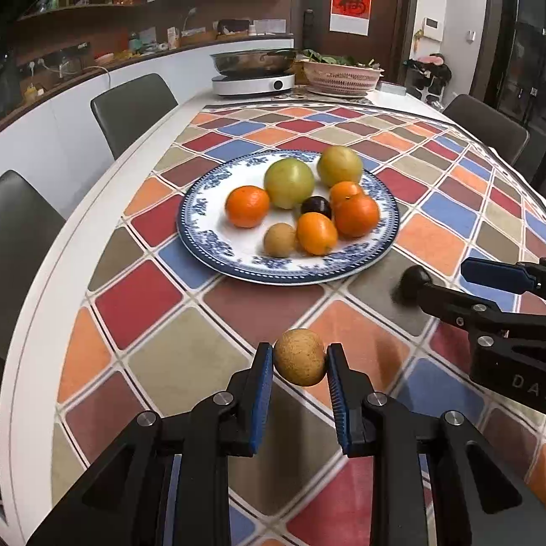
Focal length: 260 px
Query: To pick up the tan speckled round fruit at 298,349, how wide is it across? I need it in metres. Reply in plain English.
Result: 0.022 m
Query: Quick one: depth of the blue-and-white patterned plate at 233,251? I need it in metres. Reply in plain English.
Result: Somewhere near 0.201 m.
Query: how far between the blue-and-white patterned plate at 233,251 and the tan speckled round fruit at 298,349
I need it in metres. Reply in plain English.
Result: ~0.121 m
